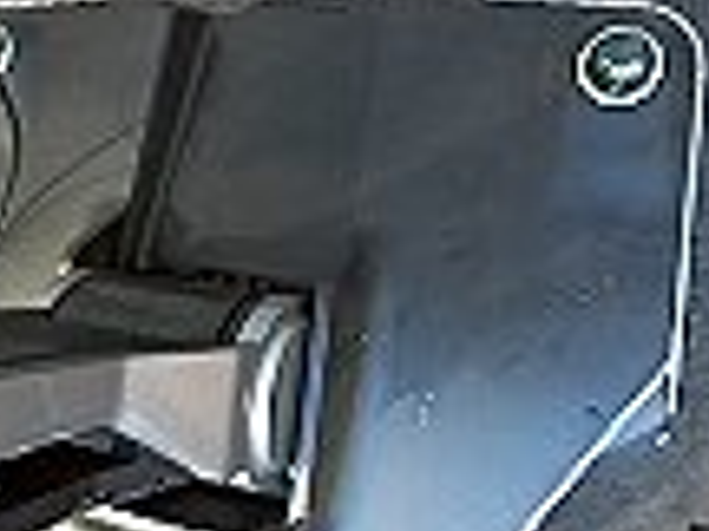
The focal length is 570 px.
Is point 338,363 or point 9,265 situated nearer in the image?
point 338,363

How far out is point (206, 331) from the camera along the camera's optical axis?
351 mm

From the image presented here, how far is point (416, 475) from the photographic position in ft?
1.25

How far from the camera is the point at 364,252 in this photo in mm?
415

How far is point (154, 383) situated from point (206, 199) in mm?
237

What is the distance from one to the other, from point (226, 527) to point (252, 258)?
0.660ft

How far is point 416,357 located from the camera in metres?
0.39

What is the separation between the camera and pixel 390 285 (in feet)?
1.33

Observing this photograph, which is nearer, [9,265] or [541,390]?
[541,390]

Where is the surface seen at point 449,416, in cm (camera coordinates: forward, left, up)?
(38.1, -6.4, -10.2)

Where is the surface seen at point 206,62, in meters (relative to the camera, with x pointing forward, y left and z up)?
(0.533, 0.133, 0.184)

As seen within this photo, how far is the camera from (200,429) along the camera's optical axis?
31.4 cm

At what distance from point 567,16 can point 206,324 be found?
325mm

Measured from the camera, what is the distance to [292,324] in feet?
1.20

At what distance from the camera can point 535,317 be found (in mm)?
377

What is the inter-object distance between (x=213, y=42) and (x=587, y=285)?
39.4 cm

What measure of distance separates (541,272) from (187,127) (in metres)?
0.33

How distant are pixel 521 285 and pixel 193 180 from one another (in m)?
0.29

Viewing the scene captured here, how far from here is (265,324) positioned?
353 millimetres

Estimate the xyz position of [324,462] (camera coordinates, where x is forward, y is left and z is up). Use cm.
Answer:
(39.3, 2.0, -13.5)
